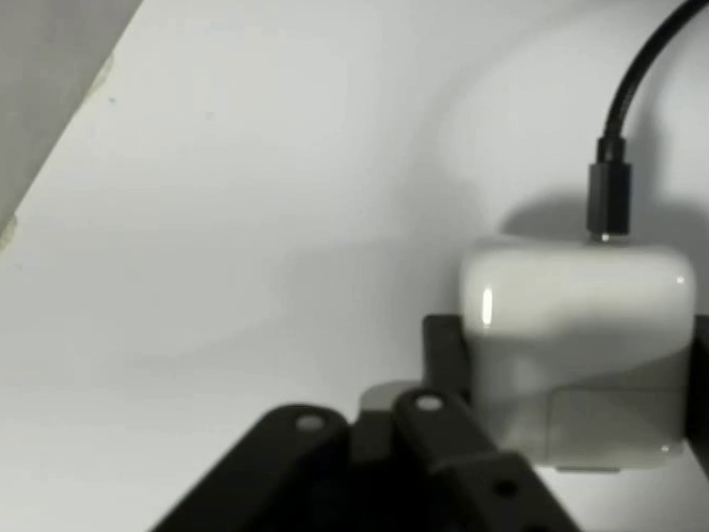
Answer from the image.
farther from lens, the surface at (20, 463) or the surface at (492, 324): The surface at (20, 463)
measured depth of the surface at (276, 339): 8 in
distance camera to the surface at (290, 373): 8 in
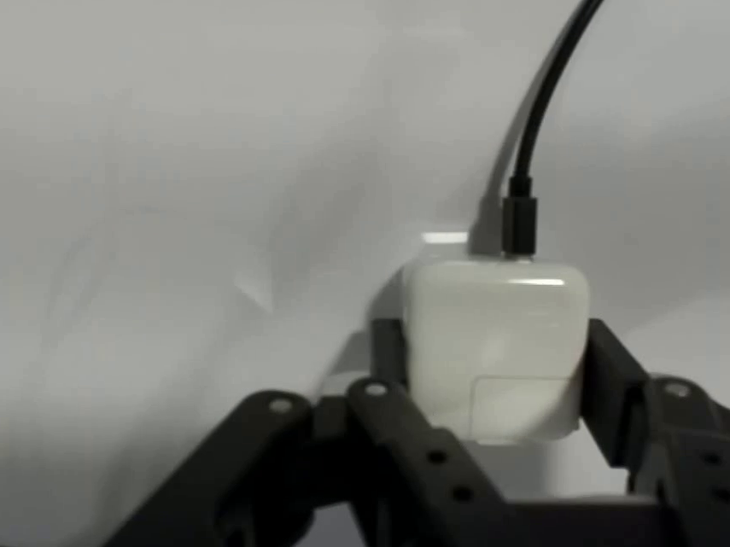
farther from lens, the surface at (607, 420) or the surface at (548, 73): The surface at (548, 73)
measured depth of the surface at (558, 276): 6 in
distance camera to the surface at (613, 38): 7 in
